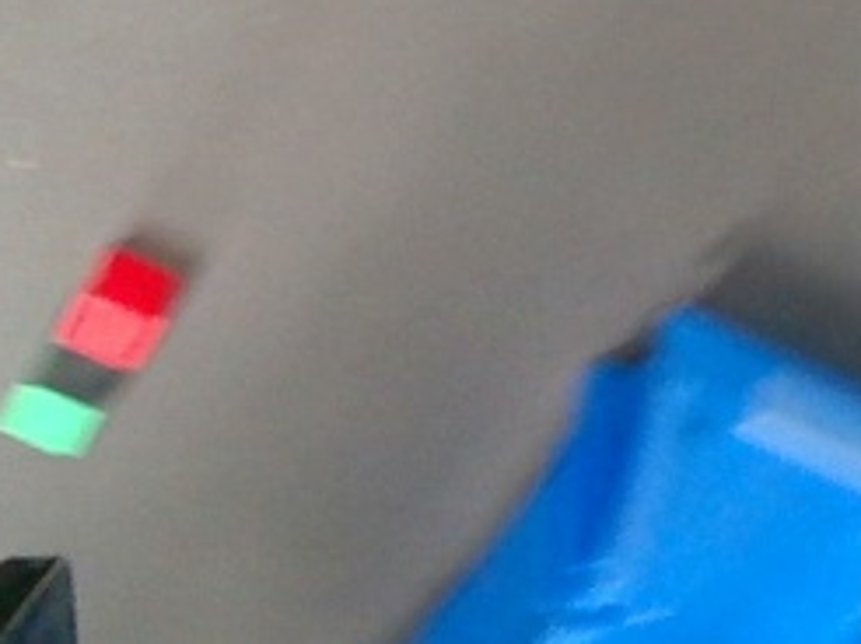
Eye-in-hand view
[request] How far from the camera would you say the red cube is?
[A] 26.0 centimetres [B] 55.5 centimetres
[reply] B
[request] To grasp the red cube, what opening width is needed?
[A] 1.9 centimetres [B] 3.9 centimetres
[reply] B
